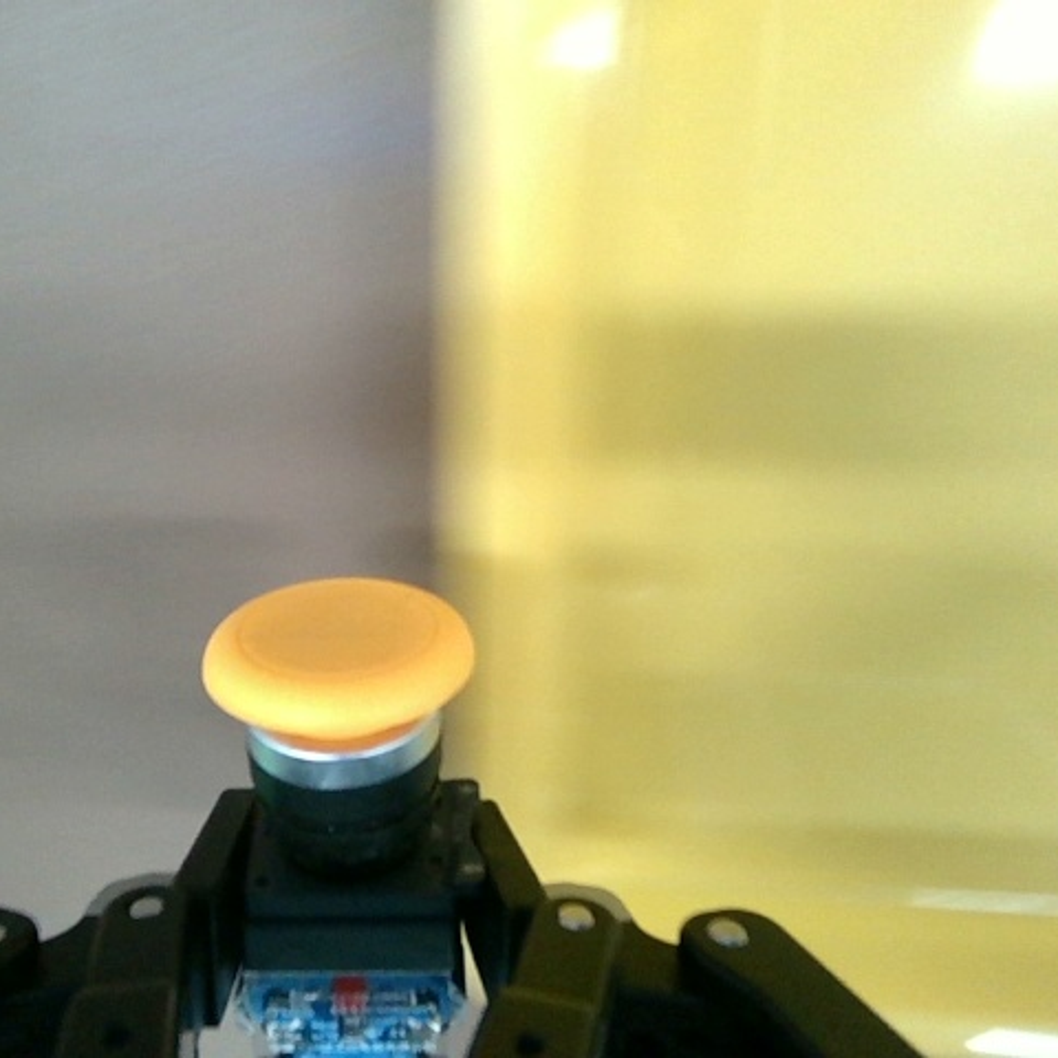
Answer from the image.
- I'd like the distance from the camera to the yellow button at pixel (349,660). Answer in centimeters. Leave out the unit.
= 11.7
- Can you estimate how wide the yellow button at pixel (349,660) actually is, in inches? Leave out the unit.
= 1.5
